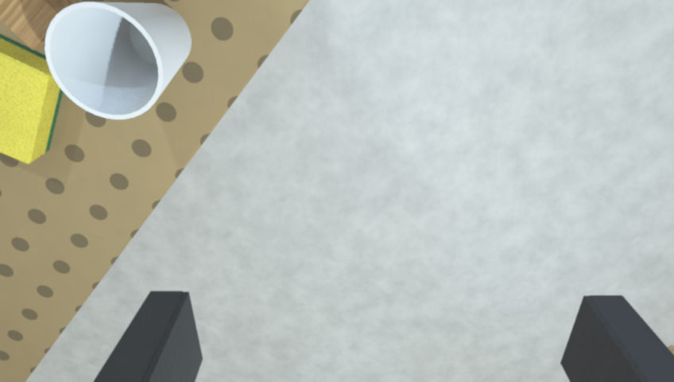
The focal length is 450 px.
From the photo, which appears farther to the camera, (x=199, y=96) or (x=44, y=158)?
(x=44, y=158)

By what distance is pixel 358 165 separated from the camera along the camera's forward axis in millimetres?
1113

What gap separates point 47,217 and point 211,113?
0.729ft

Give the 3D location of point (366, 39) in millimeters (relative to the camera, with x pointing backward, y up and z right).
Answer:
(-966, 328, 63)

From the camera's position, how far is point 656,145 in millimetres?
1069

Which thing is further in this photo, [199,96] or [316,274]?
[316,274]

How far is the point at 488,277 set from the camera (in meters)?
1.274

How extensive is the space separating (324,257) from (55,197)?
854 millimetres

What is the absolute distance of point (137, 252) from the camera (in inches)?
49.61

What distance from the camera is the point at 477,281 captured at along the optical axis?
50.48 inches

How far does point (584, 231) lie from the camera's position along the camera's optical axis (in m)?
1.191

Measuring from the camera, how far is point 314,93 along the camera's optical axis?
1.027 meters

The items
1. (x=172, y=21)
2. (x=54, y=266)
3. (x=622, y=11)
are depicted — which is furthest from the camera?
(x=622, y=11)

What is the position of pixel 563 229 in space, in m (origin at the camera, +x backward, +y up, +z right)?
(-1.190, -0.103, 0.605)

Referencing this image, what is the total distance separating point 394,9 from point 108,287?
1110 mm

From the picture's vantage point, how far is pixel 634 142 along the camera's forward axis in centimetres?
106.6

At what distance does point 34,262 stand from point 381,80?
29.48 inches

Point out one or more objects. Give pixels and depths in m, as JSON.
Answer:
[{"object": "block", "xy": [31, 18], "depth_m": 0.337}, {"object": "cup", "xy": [116, 55], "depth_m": 0.356}, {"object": "sponge", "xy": [26, 102], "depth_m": 0.376}]
